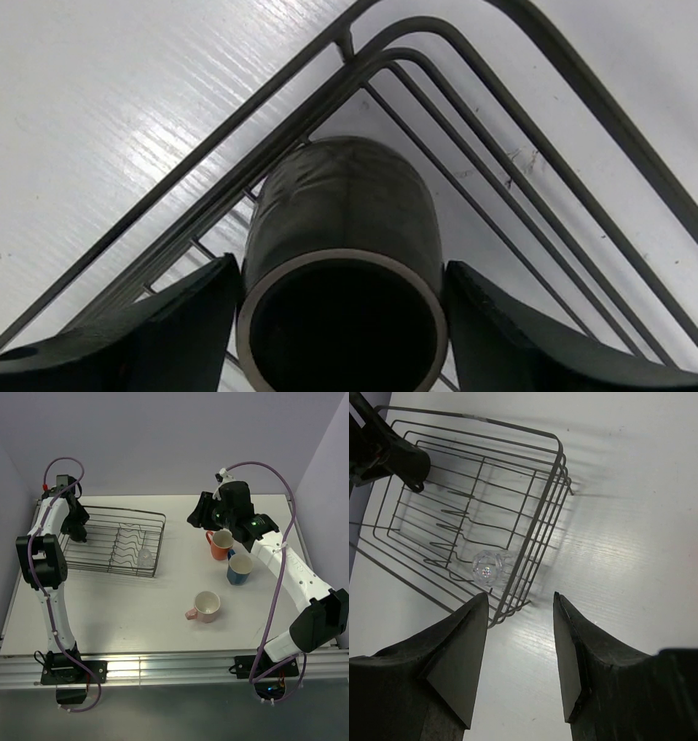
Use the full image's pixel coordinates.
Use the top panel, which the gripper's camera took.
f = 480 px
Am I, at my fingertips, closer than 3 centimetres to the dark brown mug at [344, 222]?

no

